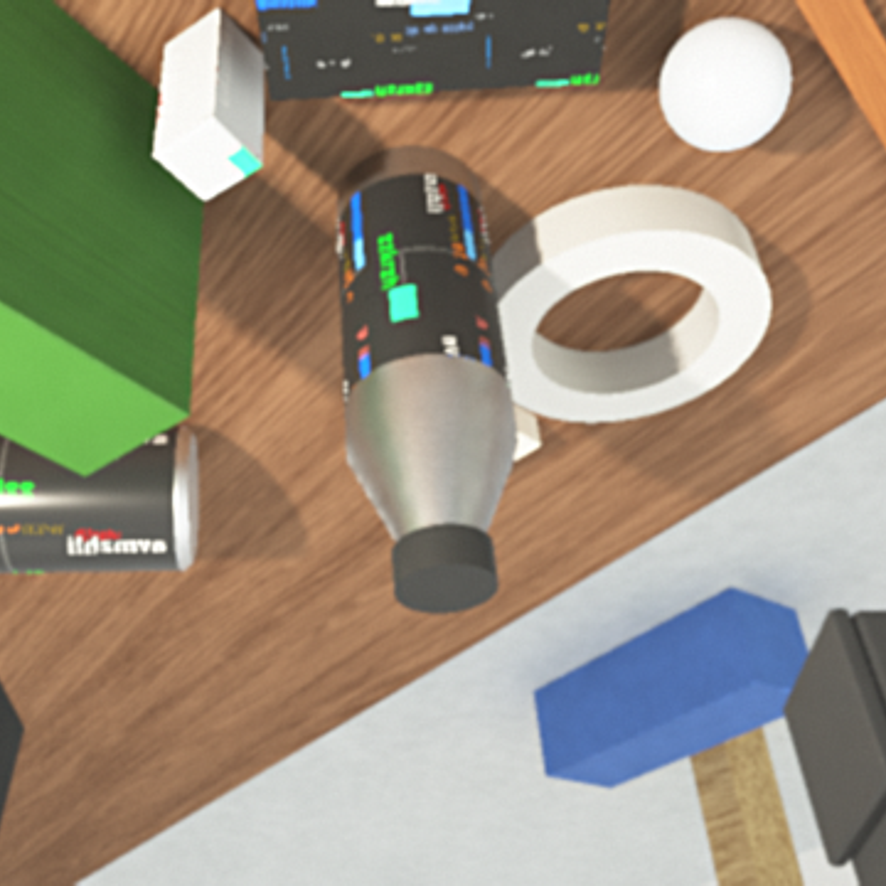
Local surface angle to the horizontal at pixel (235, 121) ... 89°
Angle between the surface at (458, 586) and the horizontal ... 0°
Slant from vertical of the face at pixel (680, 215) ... 0°
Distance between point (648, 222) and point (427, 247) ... 0.091 m
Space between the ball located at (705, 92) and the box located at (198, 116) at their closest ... 0.125 m
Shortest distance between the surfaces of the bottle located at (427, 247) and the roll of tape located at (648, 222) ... 0.017 m
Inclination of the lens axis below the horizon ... 35°
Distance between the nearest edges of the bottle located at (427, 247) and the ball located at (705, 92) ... 0.070 m
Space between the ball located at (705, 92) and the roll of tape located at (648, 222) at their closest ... 0.039 m
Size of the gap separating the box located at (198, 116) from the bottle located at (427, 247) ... 0.053 m
